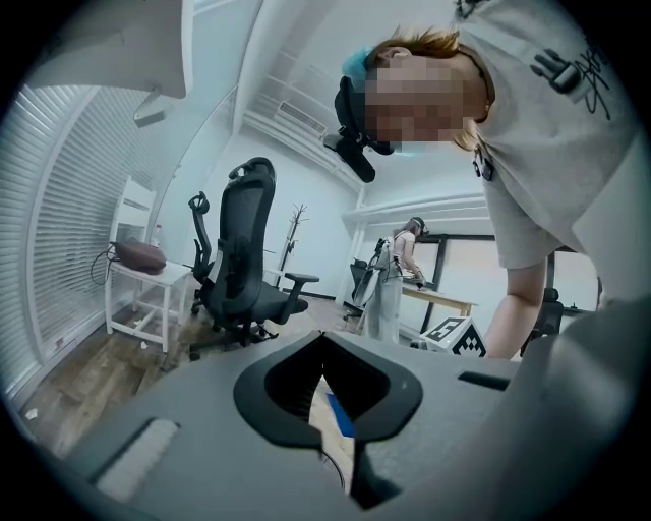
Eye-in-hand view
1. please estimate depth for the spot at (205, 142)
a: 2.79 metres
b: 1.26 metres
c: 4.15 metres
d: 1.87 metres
b: 1.26 metres
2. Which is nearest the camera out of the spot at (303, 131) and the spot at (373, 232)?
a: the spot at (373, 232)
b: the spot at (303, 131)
b: the spot at (303, 131)
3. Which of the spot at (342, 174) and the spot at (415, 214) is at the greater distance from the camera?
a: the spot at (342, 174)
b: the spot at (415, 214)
a: the spot at (342, 174)
